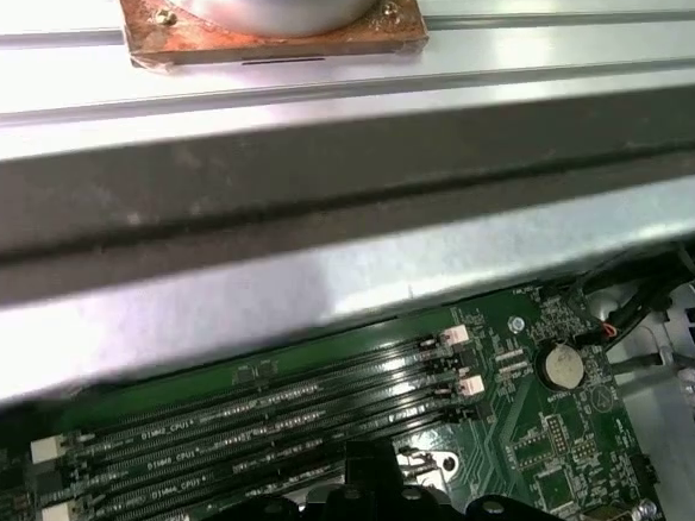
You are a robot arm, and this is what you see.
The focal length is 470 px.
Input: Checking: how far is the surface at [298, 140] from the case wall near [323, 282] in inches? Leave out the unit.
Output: 0.5
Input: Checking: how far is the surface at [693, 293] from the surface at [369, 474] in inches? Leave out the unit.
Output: 8.5
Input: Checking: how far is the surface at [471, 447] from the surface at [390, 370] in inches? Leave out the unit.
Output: 1.9
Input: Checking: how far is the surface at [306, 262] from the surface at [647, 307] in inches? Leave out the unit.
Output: 10.2
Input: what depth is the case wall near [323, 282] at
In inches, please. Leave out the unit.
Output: 1.6
